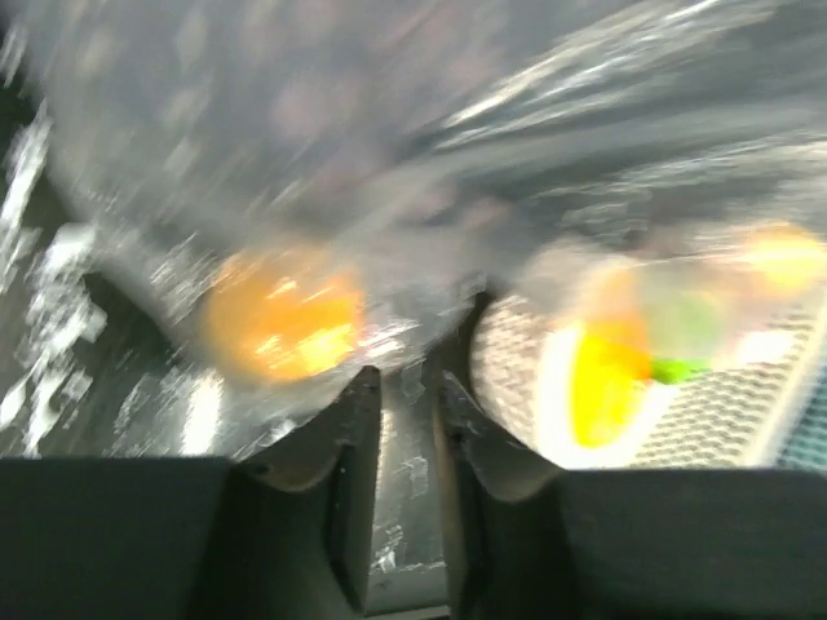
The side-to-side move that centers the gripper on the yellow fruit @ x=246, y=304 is 81 millimetres left.
